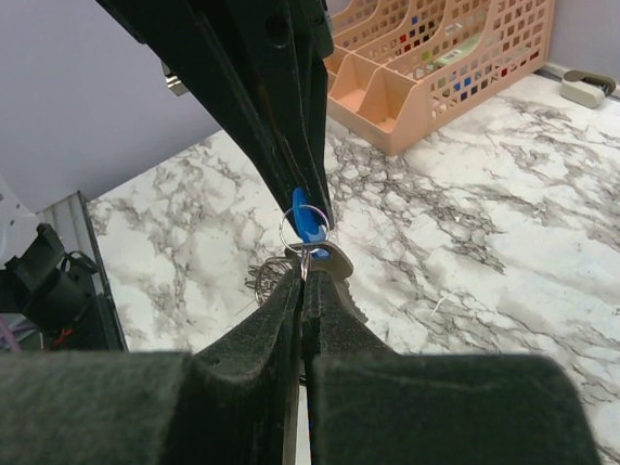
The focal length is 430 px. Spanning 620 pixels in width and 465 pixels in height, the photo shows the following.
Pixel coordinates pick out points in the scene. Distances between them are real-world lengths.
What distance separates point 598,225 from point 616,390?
182 millimetres

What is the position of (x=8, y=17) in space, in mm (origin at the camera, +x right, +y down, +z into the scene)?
(-413, -294, 589)

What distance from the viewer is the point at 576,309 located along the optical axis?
1.271 ft

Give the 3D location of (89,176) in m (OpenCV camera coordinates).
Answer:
(-0.389, -0.100, 0.762)

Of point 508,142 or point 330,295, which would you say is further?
point 508,142

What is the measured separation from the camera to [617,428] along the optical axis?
0.318 meters

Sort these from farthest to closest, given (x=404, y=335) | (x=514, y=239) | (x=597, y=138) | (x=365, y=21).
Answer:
(x=365, y=21)
(x=597, y=138)
(x=514, y=239)
(x=404, y=335)

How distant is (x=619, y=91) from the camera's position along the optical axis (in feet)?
1.881

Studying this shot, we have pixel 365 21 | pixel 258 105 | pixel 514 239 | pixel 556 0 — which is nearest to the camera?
pixel 258 105

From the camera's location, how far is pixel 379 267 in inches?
18.98

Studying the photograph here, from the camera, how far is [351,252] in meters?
0.509

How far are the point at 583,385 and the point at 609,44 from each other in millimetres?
489

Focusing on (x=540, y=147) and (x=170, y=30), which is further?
(x=540, y=147)

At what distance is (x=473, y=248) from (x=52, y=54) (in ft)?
2.135

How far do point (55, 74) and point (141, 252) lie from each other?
30.8cm

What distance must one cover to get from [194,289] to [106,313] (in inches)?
4.68

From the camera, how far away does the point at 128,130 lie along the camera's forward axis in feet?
2.457

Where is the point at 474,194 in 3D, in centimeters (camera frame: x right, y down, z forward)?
(20.3, -4.7, 51.8)

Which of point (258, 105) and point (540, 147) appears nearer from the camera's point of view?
point (258, 105)

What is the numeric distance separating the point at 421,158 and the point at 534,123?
166 mm

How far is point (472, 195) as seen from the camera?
1.695ft

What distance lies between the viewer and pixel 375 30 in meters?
0.758

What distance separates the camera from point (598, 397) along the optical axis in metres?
0.336
